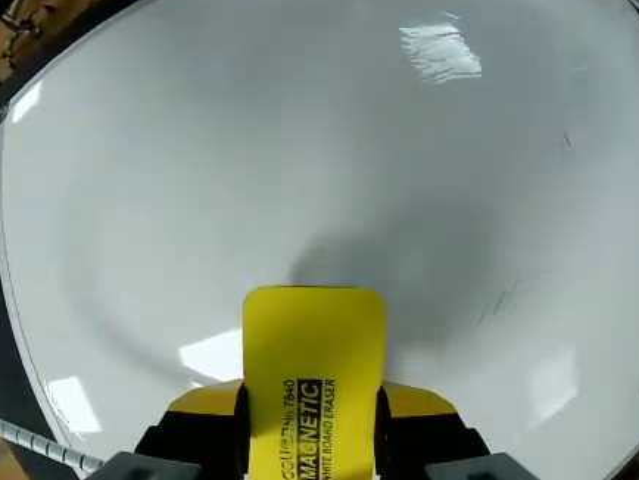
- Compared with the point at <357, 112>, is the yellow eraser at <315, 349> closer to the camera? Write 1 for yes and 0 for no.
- 1
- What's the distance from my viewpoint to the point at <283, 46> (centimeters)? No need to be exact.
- Roughly 16 centimeters
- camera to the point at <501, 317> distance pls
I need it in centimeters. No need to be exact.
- Roughly 15 centimeters
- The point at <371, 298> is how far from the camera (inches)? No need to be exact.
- Roughly 4 inches
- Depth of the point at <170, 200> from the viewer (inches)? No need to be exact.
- Roughly 6 inches
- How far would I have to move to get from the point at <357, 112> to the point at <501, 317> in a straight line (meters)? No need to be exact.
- Roughly 0.14 meters
